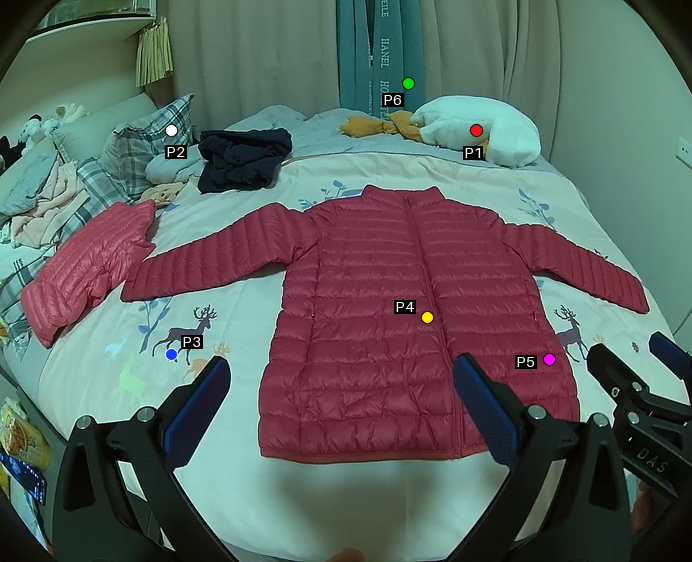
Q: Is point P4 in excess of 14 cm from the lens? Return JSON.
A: {"result": true}
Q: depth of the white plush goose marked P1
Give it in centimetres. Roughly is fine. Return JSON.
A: {"result_cm": 70}
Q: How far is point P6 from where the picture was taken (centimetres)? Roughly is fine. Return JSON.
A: {"result_cm": 108}
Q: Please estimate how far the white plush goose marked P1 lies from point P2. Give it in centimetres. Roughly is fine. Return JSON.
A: {"result_cm": 129}
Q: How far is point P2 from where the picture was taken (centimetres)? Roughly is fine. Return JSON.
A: {"result_cm": 92}
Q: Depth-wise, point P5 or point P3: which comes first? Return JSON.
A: {"result": "point P5"}
